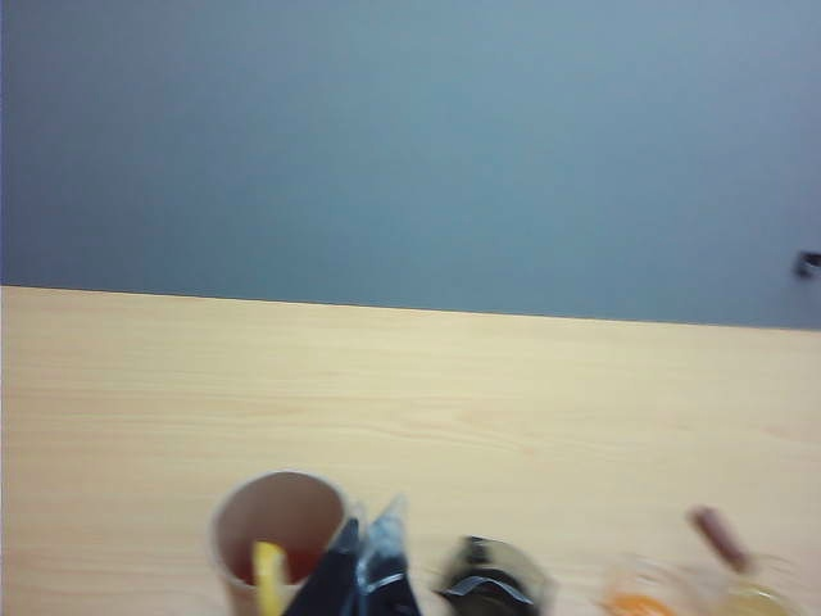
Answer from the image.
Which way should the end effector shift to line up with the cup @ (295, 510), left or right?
left

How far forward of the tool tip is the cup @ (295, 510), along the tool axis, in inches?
6.9 inches

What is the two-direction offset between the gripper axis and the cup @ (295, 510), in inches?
left: 2.6 inches and down: 7.4 inches

